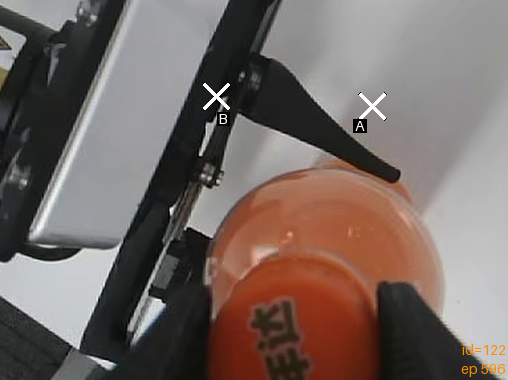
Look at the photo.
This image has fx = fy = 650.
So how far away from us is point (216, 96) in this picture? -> around 23.5 centimetres
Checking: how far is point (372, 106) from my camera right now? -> around 33.2 centimetres
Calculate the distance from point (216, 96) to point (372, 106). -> around 12.2 centimetres
